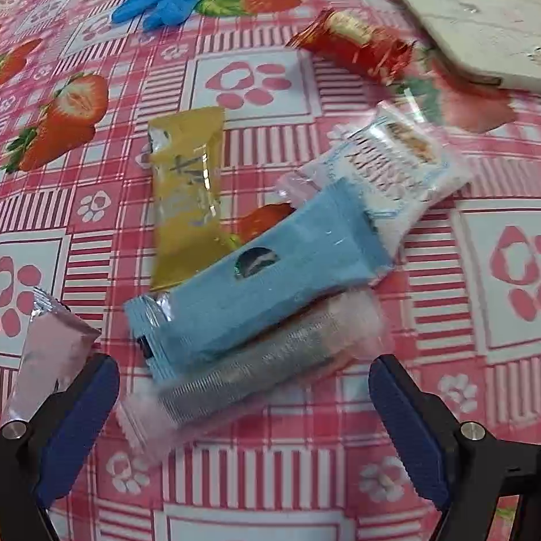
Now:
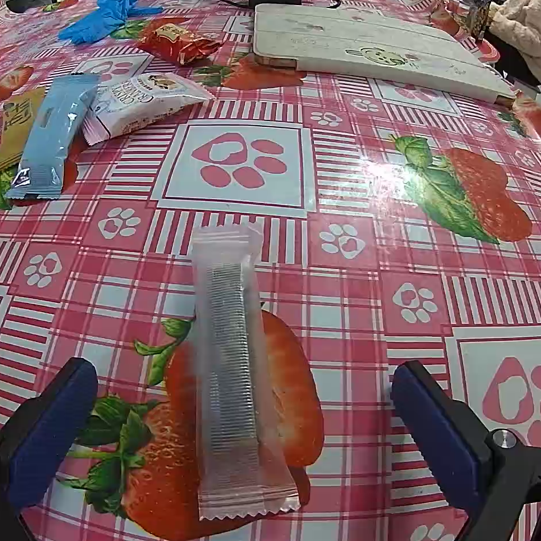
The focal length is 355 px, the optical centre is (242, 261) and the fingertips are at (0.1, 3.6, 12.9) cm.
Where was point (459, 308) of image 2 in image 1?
out of view
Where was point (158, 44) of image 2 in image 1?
[330, 45]
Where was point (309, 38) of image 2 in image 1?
[482, 31]
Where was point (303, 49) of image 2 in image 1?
[493, 55]
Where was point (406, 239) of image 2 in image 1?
out of view
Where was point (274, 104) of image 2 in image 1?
[519, 162]
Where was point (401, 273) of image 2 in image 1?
out of view
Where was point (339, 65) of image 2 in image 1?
[535, 84]
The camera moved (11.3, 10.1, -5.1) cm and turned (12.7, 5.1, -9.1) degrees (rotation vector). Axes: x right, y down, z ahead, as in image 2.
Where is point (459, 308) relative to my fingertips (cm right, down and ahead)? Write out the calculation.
In image 1: out of view, so can't triangulate
Depth by eye ≈ 12.3 cm
Right of the camera ≈ 8.8 cm
Down from the camera ≈ 1.9 cm
From the fingertips = (right, down, depth) - fingertips = (8.8, 1.9, 12.3) - (0.1, 3.6, 12.9) = (8.7, -1.7, -0.6) cm
Between the fingers? no
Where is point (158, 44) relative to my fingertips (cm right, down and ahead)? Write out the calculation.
In image 1: (330, 45)
Lens distortion: too large to triangulate
Depth by eye ≈ 23.3 cm
Right of the camera ≈ -6.6 cm
Down from the camera ≈ -16.9 cm
From the fingertips = (right, down, depth) - fingertips = (-6.6, -16.9, 23.3) - (0.1, 3.6, 12.9) = (-6.7, -20.5, 10.4) cm
Between the fingers? no
